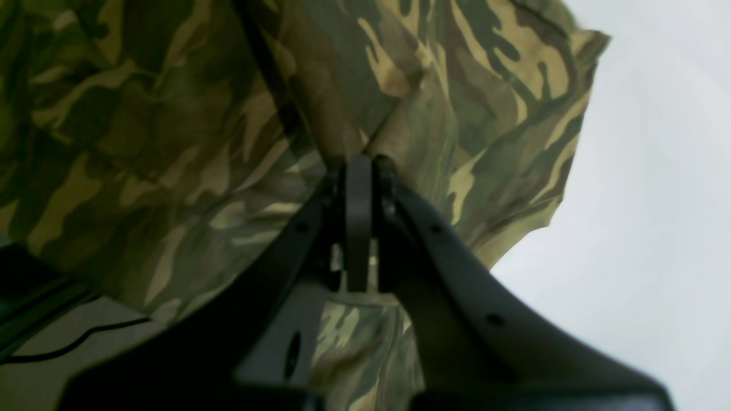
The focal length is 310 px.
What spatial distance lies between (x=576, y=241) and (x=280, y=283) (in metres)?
0.279

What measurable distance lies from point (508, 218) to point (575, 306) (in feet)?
0.349

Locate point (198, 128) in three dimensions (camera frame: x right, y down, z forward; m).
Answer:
(-0.103, -0.047, 0.191)

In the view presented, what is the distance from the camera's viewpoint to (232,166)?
201 mm

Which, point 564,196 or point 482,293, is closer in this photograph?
point 482,293

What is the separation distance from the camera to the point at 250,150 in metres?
0.201

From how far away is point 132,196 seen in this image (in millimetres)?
197

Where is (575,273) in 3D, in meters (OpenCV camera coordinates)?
(0.181, 0.059, 0.269)

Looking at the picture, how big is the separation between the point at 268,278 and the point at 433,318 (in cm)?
3.7

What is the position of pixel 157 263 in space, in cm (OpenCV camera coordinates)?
(-13.8, 3.8, 20.5)

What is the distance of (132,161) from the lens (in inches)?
7.48

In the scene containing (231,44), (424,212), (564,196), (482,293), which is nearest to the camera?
(482,293)

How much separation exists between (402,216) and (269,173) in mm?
138

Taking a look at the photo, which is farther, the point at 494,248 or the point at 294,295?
the point at 494,248

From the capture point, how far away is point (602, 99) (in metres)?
0.242

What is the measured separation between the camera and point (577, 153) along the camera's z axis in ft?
0.814

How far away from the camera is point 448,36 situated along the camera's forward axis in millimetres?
214

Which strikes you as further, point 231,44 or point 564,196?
point 564,196

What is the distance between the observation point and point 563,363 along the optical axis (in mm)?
48

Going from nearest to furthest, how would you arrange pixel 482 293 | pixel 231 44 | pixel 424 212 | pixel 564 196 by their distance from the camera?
pixel 482 293
pixel 424 212
pixel 231 44
pixel 564 196

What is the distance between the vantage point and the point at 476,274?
6.7 cm

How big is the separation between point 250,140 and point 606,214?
0.938 feet

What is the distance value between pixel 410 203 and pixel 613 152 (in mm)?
251
